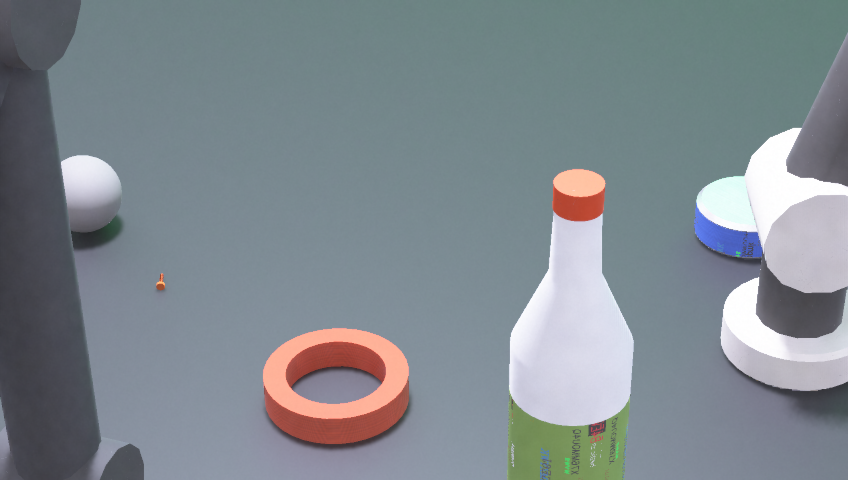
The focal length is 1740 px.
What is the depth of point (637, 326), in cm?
139.8
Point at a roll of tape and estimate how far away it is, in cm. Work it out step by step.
Pixel: (343, 415)
Edge pixels: (264, 386), (408, 386)
Size in the image = 408 − 264 = 144 px
True size ≈ 10.7 cm
Distance from the camera = focal length × true size ÷ size in the image = 1740 × 10.7 ÷ 144 = 129.3 cm
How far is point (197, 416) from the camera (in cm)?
131.0
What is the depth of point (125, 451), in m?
1.049
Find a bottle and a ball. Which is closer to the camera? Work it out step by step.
Bottle: pixel (571, 353), depth ≈ 104.1 cm
Ball: pixel (90, 192), depth ≈ 147.8 cm
Depths: 104.1 < 147.8
Answer: bottle
